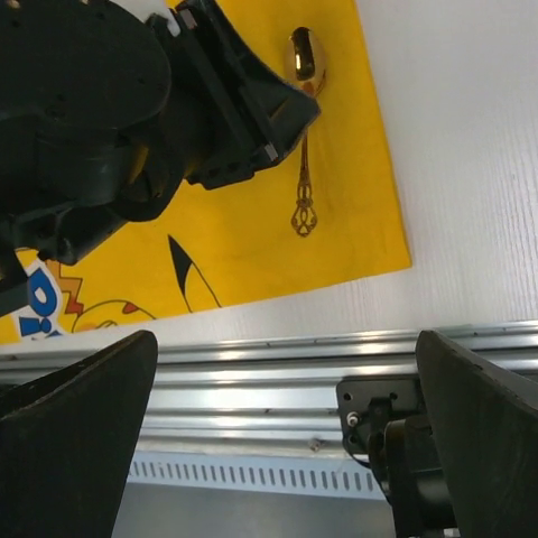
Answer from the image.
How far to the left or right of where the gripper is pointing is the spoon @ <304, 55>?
Right by 1.1 cm
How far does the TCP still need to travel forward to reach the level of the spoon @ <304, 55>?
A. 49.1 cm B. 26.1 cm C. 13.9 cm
B
